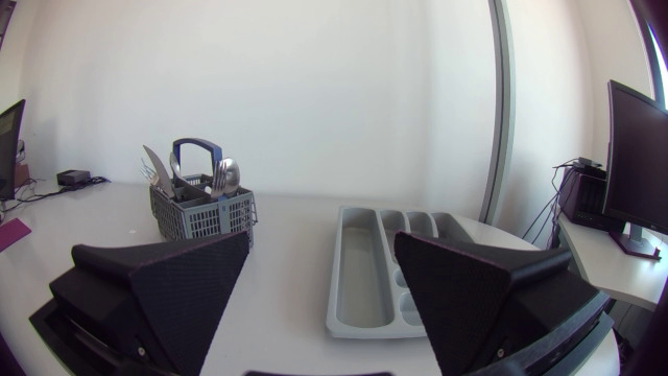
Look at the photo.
* **relative depth pixel (139, 209) wrt pixel (507, 278):** 51.7 centimeters
* **pixel (350, 65) depth from viewpoint:** 72.6 centimeters
* **range to pixel (185, 27):** 66.1 centimeters
* **pixel (380, 72) depth:** 73.4 centimeters
* **distance from camera to pixel (342, 133):** 78.0 centimeters
